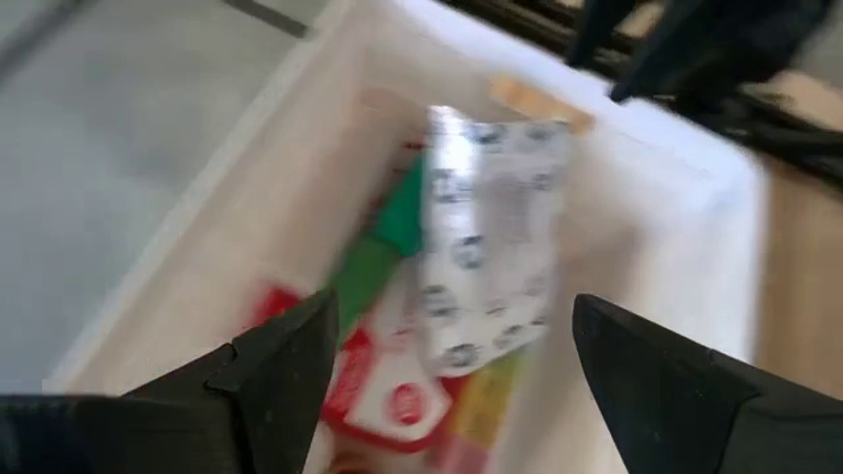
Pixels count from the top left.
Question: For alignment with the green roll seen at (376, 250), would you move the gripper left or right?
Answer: left

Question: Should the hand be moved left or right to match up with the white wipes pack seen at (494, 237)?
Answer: right

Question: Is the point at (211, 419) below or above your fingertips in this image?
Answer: below

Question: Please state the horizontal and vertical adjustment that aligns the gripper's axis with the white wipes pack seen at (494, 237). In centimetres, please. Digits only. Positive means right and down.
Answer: 3.8, 4.4

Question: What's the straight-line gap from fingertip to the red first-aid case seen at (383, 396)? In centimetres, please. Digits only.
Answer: 22.9

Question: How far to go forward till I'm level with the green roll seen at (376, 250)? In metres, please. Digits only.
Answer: 0.208

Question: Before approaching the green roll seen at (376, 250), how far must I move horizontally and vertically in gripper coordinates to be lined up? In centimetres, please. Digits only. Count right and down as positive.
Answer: -4.8, 6.3

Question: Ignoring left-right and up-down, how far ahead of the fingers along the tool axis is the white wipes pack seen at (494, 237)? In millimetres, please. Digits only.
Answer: 183

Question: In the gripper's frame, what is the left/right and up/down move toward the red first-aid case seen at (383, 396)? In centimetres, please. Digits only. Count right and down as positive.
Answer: -4.1, 16.0

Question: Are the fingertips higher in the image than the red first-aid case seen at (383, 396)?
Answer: yes

